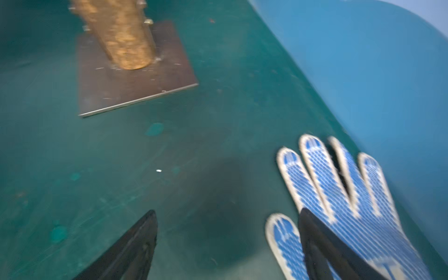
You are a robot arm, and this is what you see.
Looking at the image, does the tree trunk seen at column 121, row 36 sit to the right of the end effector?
No
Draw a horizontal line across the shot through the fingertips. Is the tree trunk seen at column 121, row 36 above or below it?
Above
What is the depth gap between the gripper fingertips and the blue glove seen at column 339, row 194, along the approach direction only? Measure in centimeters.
7.2 cm
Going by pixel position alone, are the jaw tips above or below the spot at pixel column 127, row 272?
Above
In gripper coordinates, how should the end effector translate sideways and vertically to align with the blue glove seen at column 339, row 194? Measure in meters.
Right: 0.133 m and down: 0.050 m
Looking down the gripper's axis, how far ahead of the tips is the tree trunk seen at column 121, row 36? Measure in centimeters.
15.2 cm
